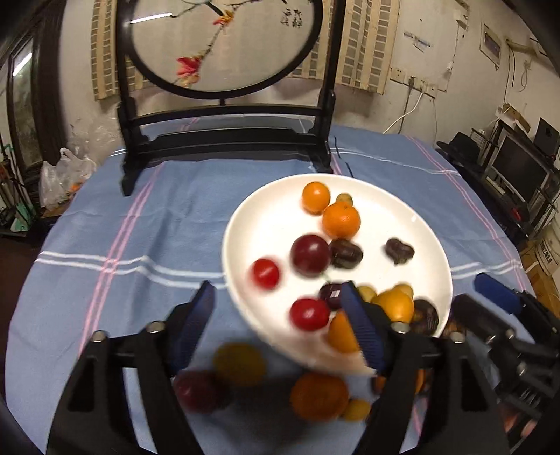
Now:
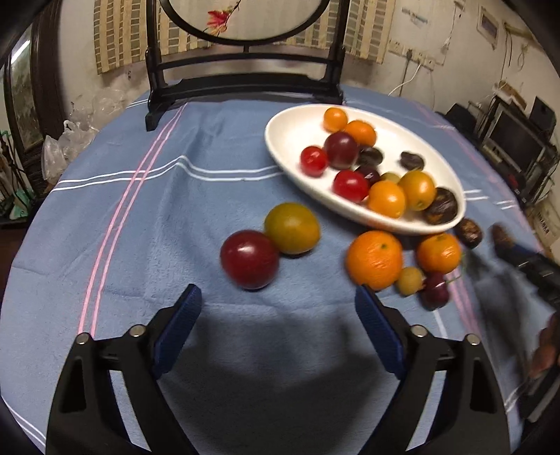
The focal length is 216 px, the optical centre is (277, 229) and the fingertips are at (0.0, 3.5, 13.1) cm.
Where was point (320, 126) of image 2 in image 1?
[299, 204]
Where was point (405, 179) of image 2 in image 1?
[379, 298]
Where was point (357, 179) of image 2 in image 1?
[315, 309]
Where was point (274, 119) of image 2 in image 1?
[241, 208]
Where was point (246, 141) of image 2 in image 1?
[214, 229]
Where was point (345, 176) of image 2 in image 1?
[303, 306]
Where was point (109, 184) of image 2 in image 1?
[84, 269]
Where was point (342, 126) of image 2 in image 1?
[322, 207]
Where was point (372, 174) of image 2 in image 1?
[340, 292]
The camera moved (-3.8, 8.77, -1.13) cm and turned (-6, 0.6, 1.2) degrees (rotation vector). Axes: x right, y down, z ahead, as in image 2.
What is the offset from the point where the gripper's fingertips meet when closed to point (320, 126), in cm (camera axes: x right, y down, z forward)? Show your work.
In image 1: (299, 204)
Lens distortion: too large to triangulate
Depth ≈ 28.0 cm
Right of the camera ≈ 6.2 cm
Down from the camera ≈ -14.8 cm
From the fingertips = (right, down, depth) - fingertips = (6.2, -14.8, 28.0) - (0.0, 3.5, 13.1) = (6.2, -18.3, 14.9) cm
Is that point where the fingertips would close? no
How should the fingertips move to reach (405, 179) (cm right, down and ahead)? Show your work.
In image 1: (379, 298)
Lens distortion: too large to triangulate
Depth ≈ 16.9 cm
Right of the camera ≈ 11.7 cm
Down from the camera ≈ -4.6 cm
From the fingertips = (right, down, depth) - fingertips = (11.7, -4.6, 16.9) - (0.0, 3.5, 13.1) = (11.7, -8.1, 3.8) cm
Is that point where the fingertips would close? no
